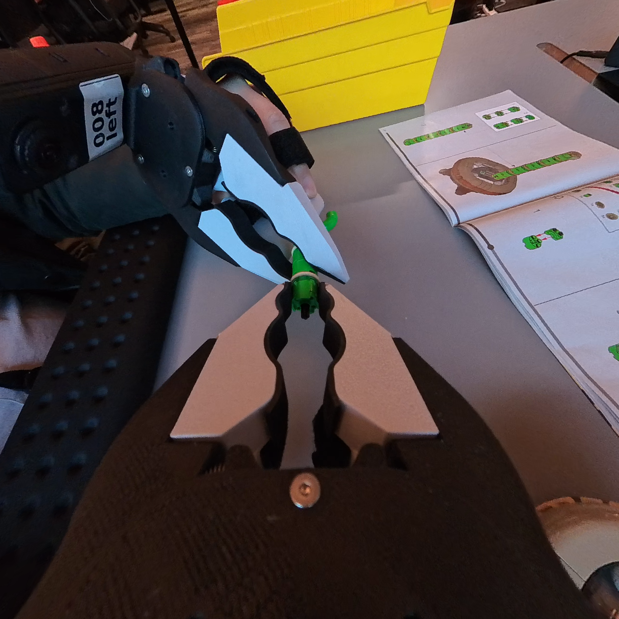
Query: Who is nearer to the camera, the yellow bin located at (335, 60) or the open instruction booklet located at (535, 217)?
Result: the open instruction booklet
Query: which one closer to camera, pixel (296, 92) or the black studded mat located at (83, 335)?
Result: The black studded mat located at (83, 335) is nearer.
Query: Could you work out the distance between the grey table located at (418, 268) and the open instruction booklet located at (535, 217)? A rough figure will do.
Result: Straight line: 10 cm.
Query: Could you estimate how far pixel (263, 460) is from the camera? A rough figure will do.
Result: That's 17 cm.
Query: Of pixel (567, 165) and pixel (122, 399), which has the smaller depth?
Result: I'd say pixel (122, 399).
Query: Guess how far the grey table located at (418, 268) is from the lens. A rough figure will do.
Result: That's 23 cm.
Query: Farther one, pixel (612, 50) or pixel (153, 20)?
Result: I'd go with pixel (153, 20).
